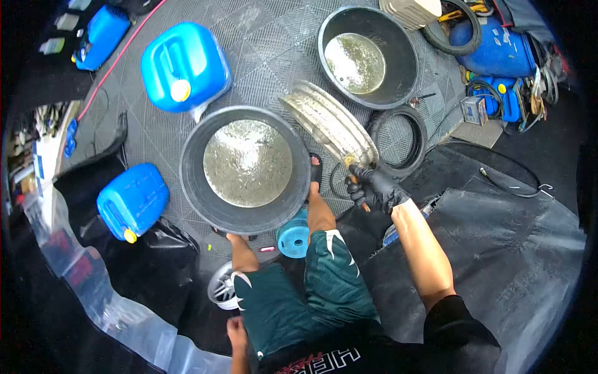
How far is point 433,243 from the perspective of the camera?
0.947ft

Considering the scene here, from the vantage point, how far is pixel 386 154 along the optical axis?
1068mm

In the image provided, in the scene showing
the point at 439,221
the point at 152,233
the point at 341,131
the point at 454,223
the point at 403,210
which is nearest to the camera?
the point at 403,210

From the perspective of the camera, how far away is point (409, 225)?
12.58 inches

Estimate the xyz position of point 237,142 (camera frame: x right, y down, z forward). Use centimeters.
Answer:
(-32.2, -21.1, 92.9)

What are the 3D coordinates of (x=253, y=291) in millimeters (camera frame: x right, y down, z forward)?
(-148, 342, 527)

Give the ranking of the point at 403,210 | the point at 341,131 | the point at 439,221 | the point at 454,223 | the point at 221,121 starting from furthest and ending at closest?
the point at 221,121 → the point at 439,221 → the point at 454,223 → the point at 341,131 → the point at 403,210

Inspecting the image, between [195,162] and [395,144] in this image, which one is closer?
[195,162]

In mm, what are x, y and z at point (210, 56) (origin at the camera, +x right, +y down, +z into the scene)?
(-306, -439, 495)

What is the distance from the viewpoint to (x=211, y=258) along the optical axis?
1.191 metres

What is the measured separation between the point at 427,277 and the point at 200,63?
2.660ft

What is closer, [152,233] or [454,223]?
[454,223]

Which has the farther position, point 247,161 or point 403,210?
point 247,161

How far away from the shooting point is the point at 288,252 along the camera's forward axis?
103.4 cm

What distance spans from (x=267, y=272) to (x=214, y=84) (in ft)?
2.446

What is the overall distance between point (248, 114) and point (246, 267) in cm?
63.3

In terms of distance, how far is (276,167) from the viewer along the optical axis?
101.4 cm

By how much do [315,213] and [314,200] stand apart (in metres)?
0.107

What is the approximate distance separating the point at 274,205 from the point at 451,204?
919 mm

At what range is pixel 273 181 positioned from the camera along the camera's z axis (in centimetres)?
104.0

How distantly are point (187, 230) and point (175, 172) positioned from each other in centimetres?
40.1

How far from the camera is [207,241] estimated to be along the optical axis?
1.119 metres

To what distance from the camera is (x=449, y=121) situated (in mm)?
1024
